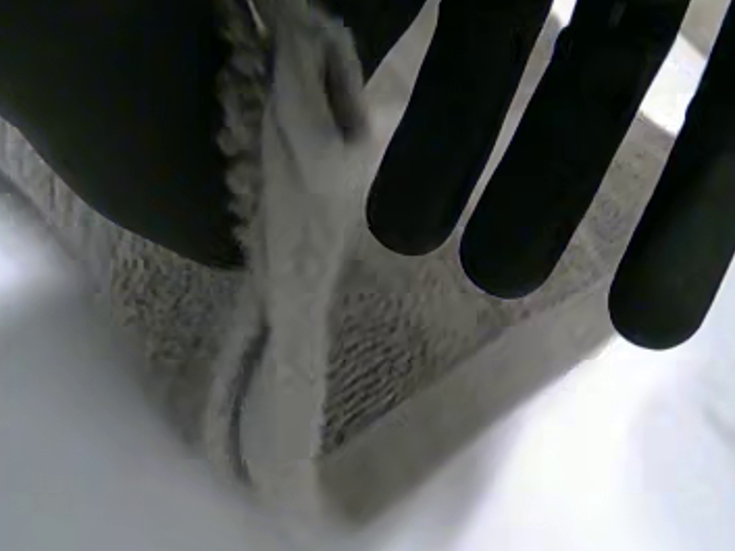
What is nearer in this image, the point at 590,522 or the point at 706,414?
the point at 590,522

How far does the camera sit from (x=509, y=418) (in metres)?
0.205

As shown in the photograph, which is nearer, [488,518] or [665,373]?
[488,518]

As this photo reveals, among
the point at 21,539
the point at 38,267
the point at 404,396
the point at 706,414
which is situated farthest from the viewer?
the point at 706,414

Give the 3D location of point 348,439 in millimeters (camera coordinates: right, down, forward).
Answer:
(-4, 35, 173)

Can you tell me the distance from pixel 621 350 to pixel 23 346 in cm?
17.7

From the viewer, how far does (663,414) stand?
0.802 feet

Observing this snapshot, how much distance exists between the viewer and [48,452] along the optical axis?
0.141 metres

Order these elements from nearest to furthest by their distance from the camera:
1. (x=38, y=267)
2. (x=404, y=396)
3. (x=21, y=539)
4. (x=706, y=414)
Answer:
(x=21, y=539)
(x=38, y=267)
(x=404, y=396)
(x=706, y=414)

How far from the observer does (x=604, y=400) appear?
233 mm

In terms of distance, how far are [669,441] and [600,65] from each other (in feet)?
0.478

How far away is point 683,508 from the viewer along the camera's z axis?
221 millimetres

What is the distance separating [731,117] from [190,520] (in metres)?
0.111

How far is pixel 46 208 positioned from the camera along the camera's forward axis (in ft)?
0.537

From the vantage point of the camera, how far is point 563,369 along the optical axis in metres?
0.230

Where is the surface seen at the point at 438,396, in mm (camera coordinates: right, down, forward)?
(17, 29, 195)

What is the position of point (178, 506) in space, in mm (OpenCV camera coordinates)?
(-34, 42, 147)

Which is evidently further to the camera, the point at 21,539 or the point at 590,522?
the point at 590,522

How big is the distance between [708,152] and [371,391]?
94mm

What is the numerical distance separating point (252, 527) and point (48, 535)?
0.117ft

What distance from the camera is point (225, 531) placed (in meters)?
0.148

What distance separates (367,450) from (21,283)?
0.250ft

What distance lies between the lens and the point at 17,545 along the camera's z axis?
13.1 cm
